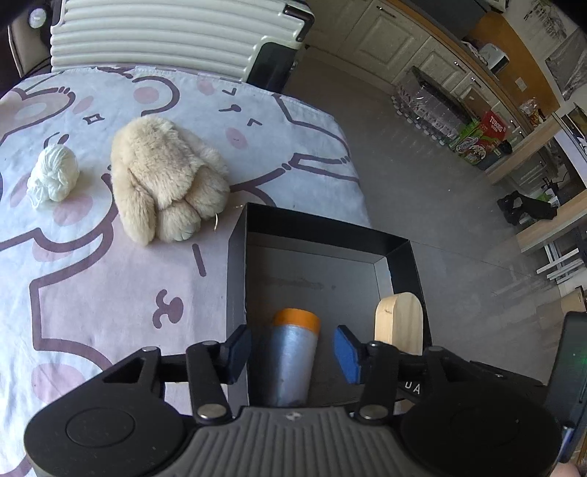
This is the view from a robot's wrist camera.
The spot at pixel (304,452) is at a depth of 4.8 cm.
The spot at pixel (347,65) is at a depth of 107.9 cm.
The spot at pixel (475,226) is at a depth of 101.0 cm.
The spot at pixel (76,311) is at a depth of 19.2 cm.
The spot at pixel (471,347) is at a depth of 68.3 cm.
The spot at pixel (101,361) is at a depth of 18.7 cm.
